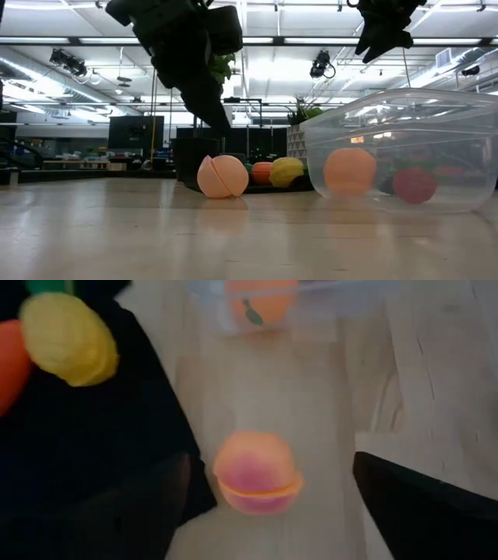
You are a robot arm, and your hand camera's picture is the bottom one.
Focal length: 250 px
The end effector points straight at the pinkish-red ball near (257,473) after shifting 0.2 inches to the left and 1.0 inches down.
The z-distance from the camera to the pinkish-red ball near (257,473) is 5.9 inches.
